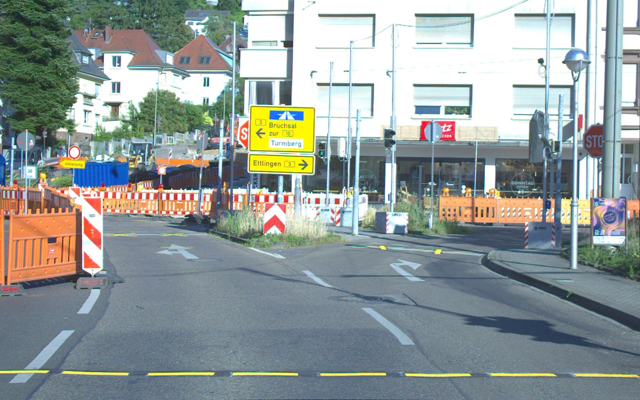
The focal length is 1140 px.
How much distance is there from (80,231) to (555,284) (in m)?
7.03

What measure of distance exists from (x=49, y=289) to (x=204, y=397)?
834 cm

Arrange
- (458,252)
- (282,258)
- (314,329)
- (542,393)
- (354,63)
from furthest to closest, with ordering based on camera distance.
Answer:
(354,63), (458,252), (282,258), (314,329), (542,393)

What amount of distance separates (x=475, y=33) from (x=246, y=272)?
1240 inches

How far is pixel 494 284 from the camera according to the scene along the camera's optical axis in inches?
707

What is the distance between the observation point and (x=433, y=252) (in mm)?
25582

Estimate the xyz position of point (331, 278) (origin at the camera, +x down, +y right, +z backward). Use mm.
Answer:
(1338, 231, -18739)

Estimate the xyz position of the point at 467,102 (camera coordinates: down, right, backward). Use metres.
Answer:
(-3.97, 6.36, -48.67)

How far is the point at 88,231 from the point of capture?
16785 millimetres

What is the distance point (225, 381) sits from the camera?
8.76m

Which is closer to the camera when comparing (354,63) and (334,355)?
(334,355)

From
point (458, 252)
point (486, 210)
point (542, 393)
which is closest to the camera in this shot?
point (542, 393)

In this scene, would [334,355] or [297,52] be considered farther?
[297,52]

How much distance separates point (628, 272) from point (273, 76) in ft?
111

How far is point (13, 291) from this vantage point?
15039mm

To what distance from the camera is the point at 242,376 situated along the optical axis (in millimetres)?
8935

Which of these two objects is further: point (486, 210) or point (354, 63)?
point (354, 63)

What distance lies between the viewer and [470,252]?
2581 centimetres

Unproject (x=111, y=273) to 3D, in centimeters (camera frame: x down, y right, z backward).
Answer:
(126, -337, -1862)

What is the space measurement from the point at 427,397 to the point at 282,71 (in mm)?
43011

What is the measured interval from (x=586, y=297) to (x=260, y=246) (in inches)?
486

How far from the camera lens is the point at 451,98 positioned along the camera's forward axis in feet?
160

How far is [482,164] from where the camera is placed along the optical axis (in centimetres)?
5303
